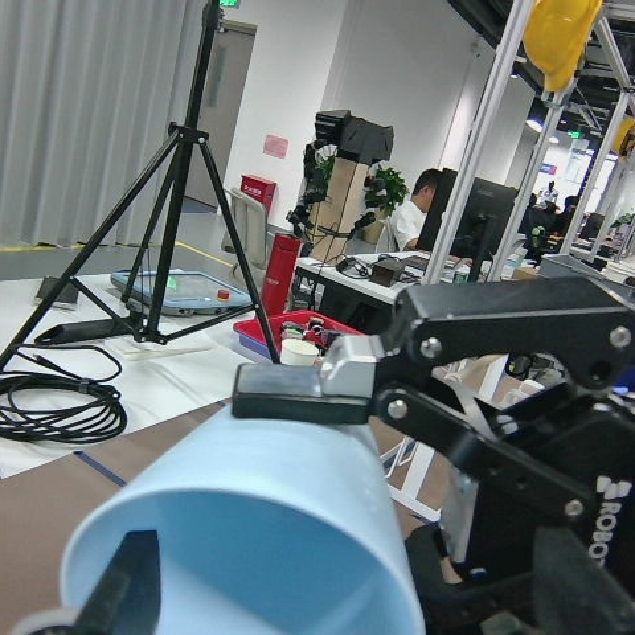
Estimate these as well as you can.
- How far off are the gripper fingertips from the pale blue cup at (271, 516)? Answer in cm. Answer in a sentence.
- The distance separating the pale blue cup at (271, 516) from the fingertips is 3.0 cm.
